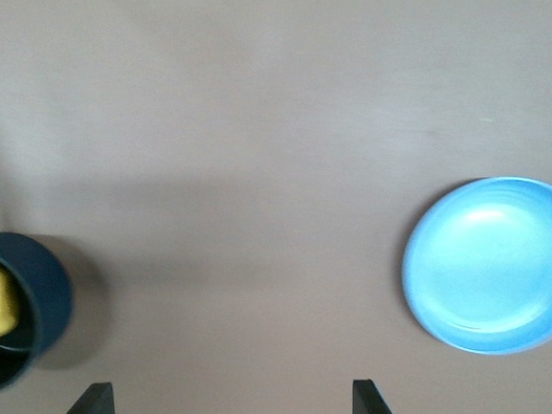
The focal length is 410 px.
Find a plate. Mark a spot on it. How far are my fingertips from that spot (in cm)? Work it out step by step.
Where the fingertips would meet: pixel (233, 387), depth ≈ 16.4 cm
Plate: pixel (499, 259), depth ≈ 44.3 cm
Forward = object depth - fingertip depth = 44.3 - 16.4 = 27.9 cm
Right of the fingertips ≈ 27.4 cm
Down from the fingertips ≈ -3.8 cm
Distance = sqrt(forward^2 + right^2 + down^2) = sqrt(27.9^2 + 27.4^2 + (-3.8)^2) = 39.3 cm
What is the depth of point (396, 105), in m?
0.426
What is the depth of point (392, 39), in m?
0.414
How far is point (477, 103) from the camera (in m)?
0.420
